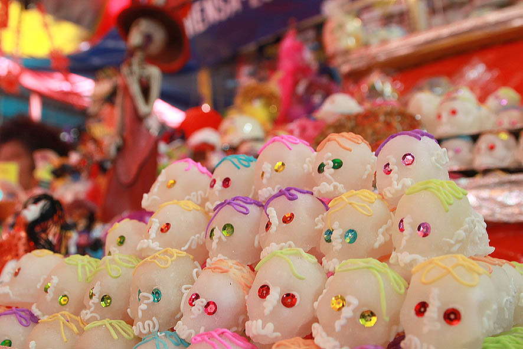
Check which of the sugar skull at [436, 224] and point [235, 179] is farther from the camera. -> Point [235, 179]
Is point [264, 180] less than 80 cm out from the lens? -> Yes
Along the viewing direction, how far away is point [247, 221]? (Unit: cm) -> 58.1 cm
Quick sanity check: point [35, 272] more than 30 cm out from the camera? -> Yes
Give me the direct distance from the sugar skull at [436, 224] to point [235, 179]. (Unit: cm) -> 18.0 cm
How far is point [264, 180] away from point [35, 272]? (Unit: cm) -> 21.2 cm
